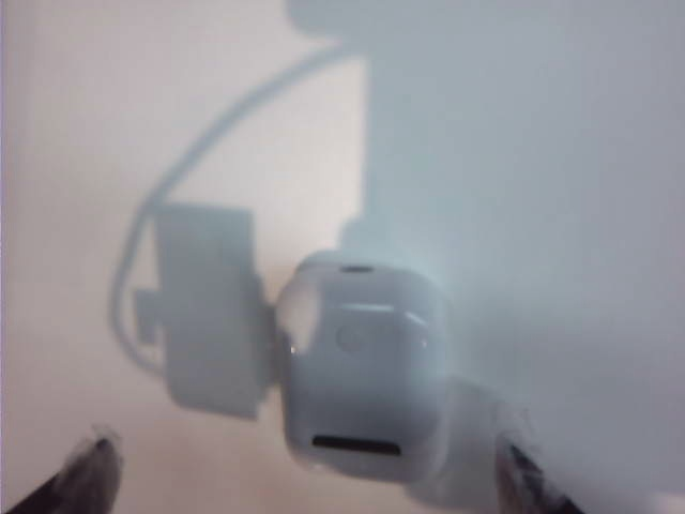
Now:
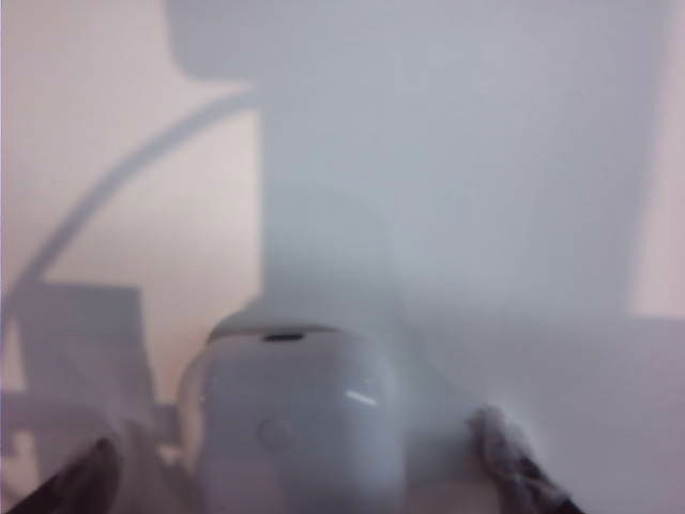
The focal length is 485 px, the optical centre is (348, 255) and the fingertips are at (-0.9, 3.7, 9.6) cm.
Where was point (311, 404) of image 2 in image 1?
[379, 319]
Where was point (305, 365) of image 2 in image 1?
[376, 289]
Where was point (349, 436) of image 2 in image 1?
[405, 347]
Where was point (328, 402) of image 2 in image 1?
[390, 318]
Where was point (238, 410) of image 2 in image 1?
[324, 316]
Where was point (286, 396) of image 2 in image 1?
[360, 310]
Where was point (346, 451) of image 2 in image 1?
[401, 358]
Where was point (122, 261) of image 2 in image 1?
[240, 188]
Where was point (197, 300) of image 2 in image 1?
[298, 228]
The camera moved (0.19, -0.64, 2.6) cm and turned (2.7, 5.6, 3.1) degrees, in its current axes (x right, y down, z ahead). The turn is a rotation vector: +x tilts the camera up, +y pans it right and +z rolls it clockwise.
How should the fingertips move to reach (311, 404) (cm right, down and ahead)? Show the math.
Match in image 1: (379, 319)
Lens distortion: small
With the camera's turn undone = (379, 319) rotated by (-2.7, -5.6, -3.1) degrees = (336, 342)
Shift in y = 342 − 404 = -62 px
Pixels from centre = 342 − 255 = 87 px
Depth = (focal length × move down − pixels from centre × move ahead) ÷ shift = (485 × (-0.64) − 87 × 2.6) ÷ (-62) = (-310.4 − 226.2) ÷ (-62) = -536.6 ÷ (-62) = 8.7 cm
Right of the camera = (x − centre x) × depth ÷ focal length = (311 − 348) × 8.7 ÷ 485 = -0.7 cm
Down from the camera = (y − centre y) × depth ÷ focal length = (404 − 255) × 8.7 ÷ 485 = 2.7 cm
From the fingertips = (right, down, depth) − fingertips = (-0.7, 2.7, 8.7) − (-0.9, 3.7, 9.6) = (0.2, -1.0, -0.9) cm
Between the fingers? maybe
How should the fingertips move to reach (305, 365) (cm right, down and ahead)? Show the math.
Match in image 1: (376, 289)
Lens distortion: small
With the camera's turn undone = (376, 289) rotated by (-2.7, -5.6, -3.1) degrees = (331, 312)
Shift in y = 312 − 365 = -53 px
Pixels from centre = 312 − 255 = 57 px
Depth = (focal length × move down − pixels from centre × move ahead) ÷ shift = (485 × (-0.64) − 57 × 2.6) ÷ (-53) = (-310.4 − 148.2) ÷ (-53) = -458.6 ÷ (-53) = 8.7 cm
Right of the camera = (x − centre x) × depth ÷ focal length = (305 − 348) × 8.7 ÷ 485 = -0.8 cm
Down from the camera = (y − centre y) × depth ÷ focal length = (365 − 255) × 8.7 ÷ 485 = 2.0 cm
From the fingertips = (right, down, depth) − fingertips = (-0.8, 2.0, 8.7) − (-0.9, 3.7, 9.6) = (0.1, -1.7, -0.9) cm
Between the fingers? no
